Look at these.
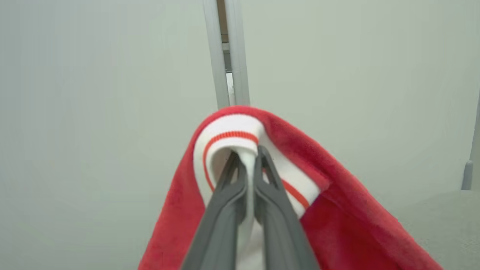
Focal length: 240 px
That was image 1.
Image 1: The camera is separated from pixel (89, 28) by 50.2 cm.
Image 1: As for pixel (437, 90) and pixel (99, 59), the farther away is pixel (437, 90).
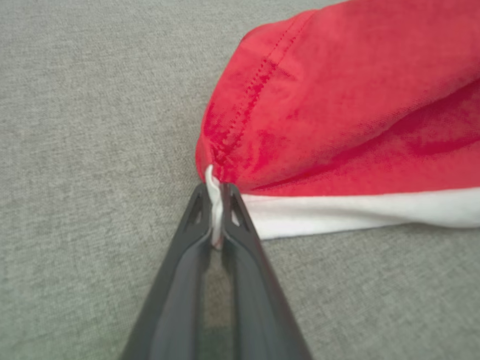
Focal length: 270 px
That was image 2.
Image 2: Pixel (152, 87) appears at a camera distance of 12.3 cm.
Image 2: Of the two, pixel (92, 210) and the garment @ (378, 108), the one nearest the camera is pixel (92, 210).
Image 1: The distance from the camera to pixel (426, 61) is 74.0 cm.
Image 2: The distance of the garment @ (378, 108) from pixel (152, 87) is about 9.7 cm.
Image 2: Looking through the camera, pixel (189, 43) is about 15.1 cm away.
